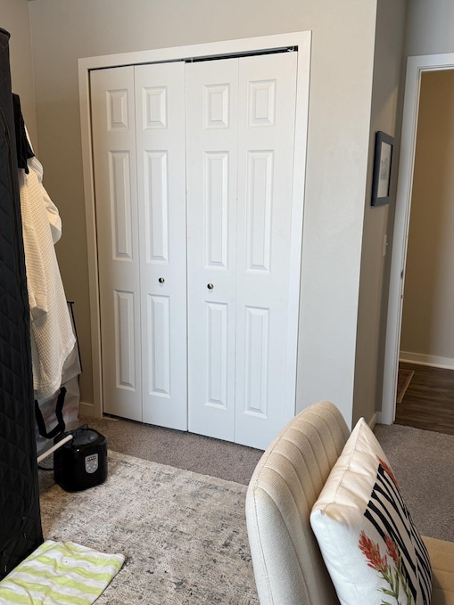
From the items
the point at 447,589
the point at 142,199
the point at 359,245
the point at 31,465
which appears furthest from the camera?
the point at 142,199

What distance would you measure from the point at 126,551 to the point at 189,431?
1.07 meters

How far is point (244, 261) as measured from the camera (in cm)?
282

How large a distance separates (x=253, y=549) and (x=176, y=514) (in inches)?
56.3

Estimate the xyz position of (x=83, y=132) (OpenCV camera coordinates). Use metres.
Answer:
(-0.82, -0.98, 3.05)

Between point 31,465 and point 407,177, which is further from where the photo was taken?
point 407,177

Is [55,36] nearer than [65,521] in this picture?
No

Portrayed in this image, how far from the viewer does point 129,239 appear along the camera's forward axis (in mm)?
3089

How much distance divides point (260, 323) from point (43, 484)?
1.35 m

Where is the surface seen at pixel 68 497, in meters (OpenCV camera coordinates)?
(-0.74, 0.92, 2.52)

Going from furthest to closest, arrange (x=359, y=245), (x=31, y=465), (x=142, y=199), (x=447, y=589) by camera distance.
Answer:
(x=142, y=199), (x=359, y=245), (x=31, y=465), (x=447, y=589)

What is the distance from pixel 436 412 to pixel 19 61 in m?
3.39

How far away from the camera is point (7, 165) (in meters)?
1.82

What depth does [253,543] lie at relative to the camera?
106cm

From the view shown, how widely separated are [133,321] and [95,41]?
62.5 inches

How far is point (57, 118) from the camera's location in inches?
123

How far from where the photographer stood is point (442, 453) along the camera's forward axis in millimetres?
2986

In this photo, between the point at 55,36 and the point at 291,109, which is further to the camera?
the point at 55,36

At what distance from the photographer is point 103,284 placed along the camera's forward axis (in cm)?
323

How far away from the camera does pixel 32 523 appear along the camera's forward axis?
2103mm

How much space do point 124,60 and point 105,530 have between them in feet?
7.75

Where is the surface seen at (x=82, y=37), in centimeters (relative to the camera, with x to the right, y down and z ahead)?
(-81, -148, 297)

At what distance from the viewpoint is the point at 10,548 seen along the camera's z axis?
1.99 m
